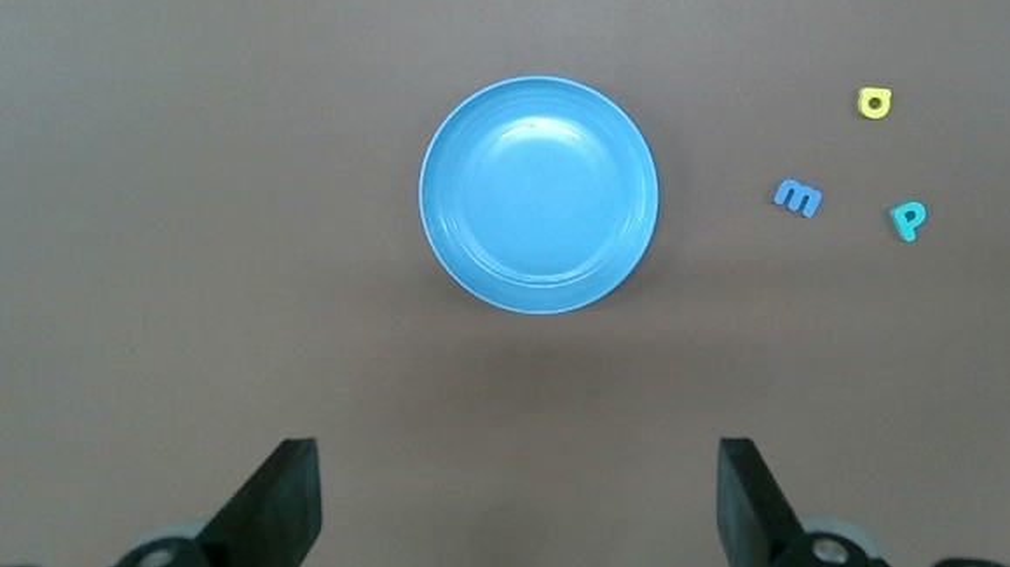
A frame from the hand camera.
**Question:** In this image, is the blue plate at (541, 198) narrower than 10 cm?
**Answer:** No

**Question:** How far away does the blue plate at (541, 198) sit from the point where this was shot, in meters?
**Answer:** 0.575

